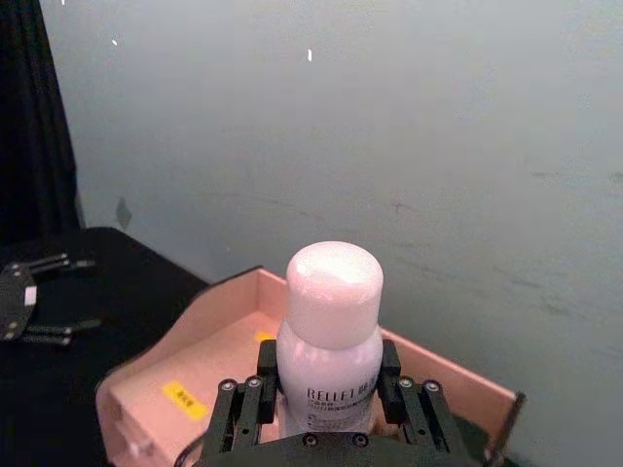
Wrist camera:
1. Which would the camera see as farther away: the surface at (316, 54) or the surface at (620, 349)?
The surface at (316, 54).
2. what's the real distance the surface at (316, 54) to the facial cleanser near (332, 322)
14.2 inches.
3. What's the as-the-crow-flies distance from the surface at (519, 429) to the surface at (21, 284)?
19.7 inches.
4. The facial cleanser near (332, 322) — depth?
4.8 inches.
